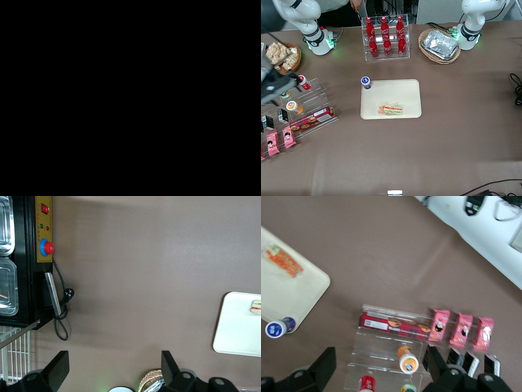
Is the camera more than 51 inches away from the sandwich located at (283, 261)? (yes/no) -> no
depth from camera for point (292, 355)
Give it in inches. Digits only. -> 23.2
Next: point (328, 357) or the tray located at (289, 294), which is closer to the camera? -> point (328, 357)
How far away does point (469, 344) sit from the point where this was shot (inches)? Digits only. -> 25.8
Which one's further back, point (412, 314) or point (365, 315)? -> point (412, 314)
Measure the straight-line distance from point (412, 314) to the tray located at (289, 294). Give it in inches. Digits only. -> 18.5
